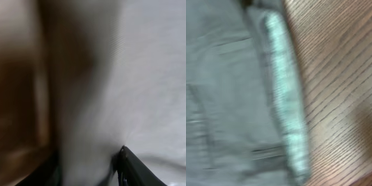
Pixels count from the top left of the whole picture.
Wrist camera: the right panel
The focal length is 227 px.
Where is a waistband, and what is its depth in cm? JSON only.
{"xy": [283, 90], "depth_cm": 29.6}
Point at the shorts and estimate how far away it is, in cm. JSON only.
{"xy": [189, 69], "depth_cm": 30.1}
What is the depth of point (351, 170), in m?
0.33
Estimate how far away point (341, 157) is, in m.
0.33
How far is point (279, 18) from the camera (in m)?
0.28
